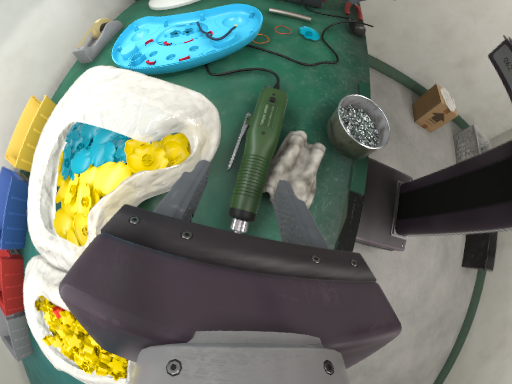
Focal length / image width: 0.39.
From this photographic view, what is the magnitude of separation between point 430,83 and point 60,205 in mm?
2267

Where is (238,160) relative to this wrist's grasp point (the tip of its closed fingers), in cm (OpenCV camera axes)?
(-1.1, -3.3, 8.1)

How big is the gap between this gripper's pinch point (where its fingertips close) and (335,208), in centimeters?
14.6

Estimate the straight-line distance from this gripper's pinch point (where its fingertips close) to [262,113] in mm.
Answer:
109

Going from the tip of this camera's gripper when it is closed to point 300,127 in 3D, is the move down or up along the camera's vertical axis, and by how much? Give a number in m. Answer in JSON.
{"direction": "up", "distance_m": 0.086}

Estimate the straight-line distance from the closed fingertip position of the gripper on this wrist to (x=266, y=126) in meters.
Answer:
0.093

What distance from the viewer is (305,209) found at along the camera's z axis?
0.460 feet

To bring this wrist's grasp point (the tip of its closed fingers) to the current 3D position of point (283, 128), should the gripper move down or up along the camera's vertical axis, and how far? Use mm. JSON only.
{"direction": "up", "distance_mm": 83}

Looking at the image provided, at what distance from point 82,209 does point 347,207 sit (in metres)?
0.392

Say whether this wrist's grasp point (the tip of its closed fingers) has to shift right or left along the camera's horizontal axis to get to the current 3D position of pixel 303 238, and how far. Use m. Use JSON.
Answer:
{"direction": "right", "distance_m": 0.039}

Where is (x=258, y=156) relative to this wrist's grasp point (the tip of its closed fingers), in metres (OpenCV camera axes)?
(0.015, -0.032, 0.045)

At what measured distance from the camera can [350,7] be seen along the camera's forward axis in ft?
1.248

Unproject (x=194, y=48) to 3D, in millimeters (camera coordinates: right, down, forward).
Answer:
(-117, -273, 296)

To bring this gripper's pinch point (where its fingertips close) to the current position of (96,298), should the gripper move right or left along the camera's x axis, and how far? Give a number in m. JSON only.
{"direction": "left", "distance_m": 0.026}

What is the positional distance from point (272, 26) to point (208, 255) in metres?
0.471

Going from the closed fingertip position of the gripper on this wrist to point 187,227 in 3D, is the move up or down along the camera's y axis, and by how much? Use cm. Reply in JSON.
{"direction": "down", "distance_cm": 2.2}

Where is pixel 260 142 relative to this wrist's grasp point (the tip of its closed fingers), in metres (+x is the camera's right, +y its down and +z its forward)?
(0.018, -0.050, 0.048)

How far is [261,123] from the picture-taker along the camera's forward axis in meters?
0.238

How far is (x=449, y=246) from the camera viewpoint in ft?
3.280

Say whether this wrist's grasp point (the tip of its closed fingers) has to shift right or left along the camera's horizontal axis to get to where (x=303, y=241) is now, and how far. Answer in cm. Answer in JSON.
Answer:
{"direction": "right", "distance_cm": 3.9}
